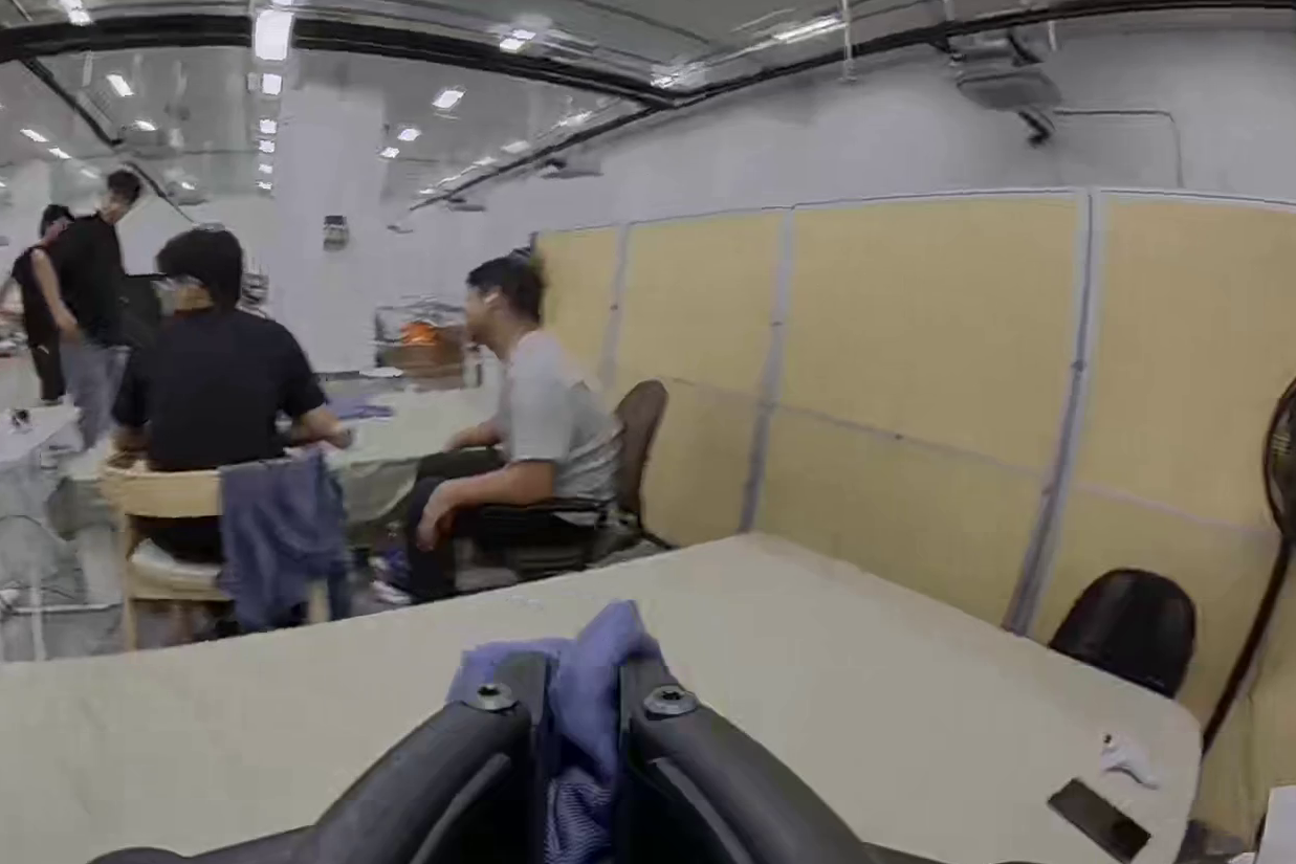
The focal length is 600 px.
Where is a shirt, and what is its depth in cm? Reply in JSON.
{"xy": [555, 417], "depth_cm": 146.1}
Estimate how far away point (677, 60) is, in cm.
785.6
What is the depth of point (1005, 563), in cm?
120.6
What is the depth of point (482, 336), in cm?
162.1
